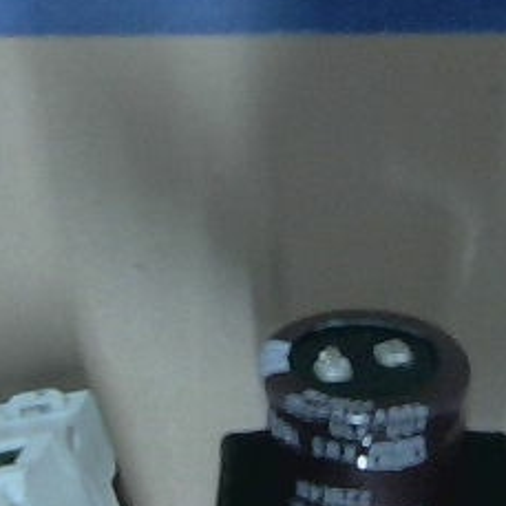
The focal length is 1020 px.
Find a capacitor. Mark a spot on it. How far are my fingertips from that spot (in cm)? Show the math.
Where the fingertips would meet: at (363, 496), depth ≈ 16.0 cm
Capacitor: at (363, 389), depth ≈ 14.1 cm
Forward = object depth − fingertip depth = 14.1 − 16.0 = -1.9 cm
Right of the fingertips ≈ -0.1 cm
Down from the fingertips ≈ -2.2 cm
Distance = √(forward² + right² + down²) = √((-1.9)² + (-0.1)² + (-2.2)²) = 2.9 cm
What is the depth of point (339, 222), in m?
0.177
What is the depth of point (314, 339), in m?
0.154
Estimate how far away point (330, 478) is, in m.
0.139
